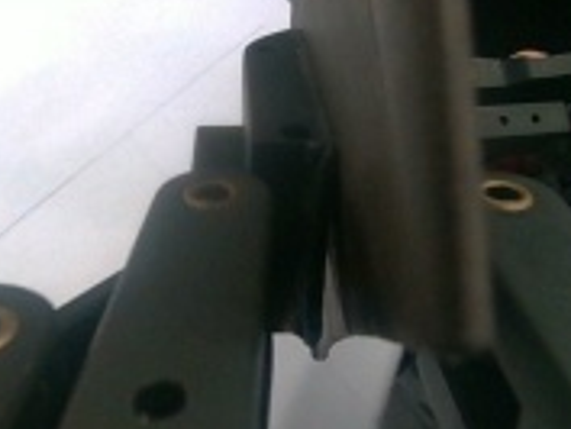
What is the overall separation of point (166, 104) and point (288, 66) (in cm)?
27.0

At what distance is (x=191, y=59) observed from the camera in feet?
1.324

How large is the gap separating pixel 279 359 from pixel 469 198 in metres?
0.296

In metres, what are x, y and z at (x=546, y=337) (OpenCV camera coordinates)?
(0.023, 0.011, 0.063)

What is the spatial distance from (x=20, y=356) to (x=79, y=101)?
0.281m

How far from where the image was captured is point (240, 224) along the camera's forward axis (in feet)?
0.258

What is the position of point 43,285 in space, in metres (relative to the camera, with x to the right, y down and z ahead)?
(-0.093, 0.027, 0.269)

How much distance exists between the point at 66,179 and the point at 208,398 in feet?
0.852

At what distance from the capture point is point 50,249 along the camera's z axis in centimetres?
27.8

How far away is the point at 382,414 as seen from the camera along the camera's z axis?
38.5 cm

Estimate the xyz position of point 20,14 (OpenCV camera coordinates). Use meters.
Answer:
(-0.125, -0.095, 0.322)

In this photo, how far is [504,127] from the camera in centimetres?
20.1

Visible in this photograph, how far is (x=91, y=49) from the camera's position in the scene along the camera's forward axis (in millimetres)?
346

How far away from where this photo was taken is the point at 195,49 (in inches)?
16.20

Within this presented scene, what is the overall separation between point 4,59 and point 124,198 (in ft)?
0.266

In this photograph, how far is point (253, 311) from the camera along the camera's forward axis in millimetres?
66

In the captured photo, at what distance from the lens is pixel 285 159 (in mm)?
90
